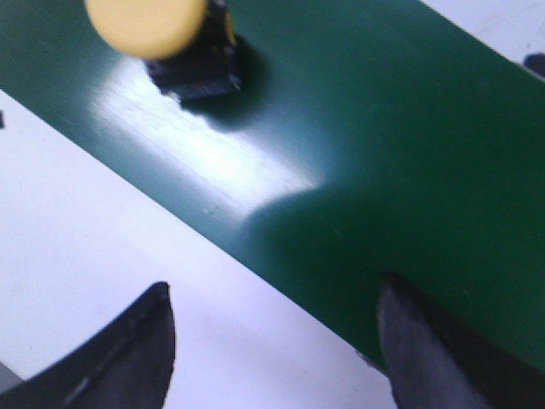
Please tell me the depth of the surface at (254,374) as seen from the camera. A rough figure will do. 0.28 metres.
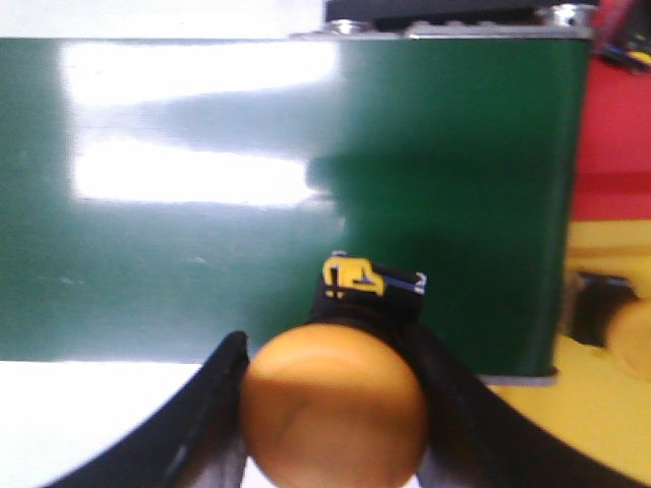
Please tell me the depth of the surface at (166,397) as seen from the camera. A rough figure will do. 0.31 metres.
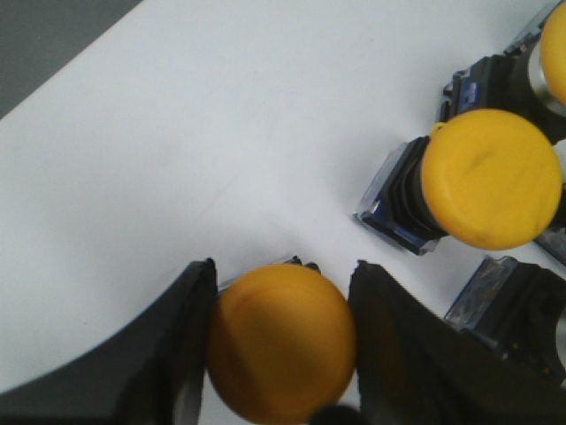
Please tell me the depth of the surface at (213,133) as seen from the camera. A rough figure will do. 0.19 metres.
